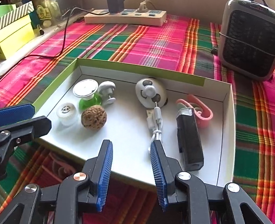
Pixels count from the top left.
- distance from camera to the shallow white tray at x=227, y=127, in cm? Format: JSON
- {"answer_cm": 17.0}
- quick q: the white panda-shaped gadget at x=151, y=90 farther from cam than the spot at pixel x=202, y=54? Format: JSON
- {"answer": false}
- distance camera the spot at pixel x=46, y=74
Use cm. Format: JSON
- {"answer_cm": 29.1}
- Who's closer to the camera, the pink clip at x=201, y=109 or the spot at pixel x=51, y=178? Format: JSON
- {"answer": "spot at pixel x=51, y=178"}
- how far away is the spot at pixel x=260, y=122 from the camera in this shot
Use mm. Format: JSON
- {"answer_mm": 191}
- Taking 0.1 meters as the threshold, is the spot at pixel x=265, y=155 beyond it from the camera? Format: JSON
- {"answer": true}
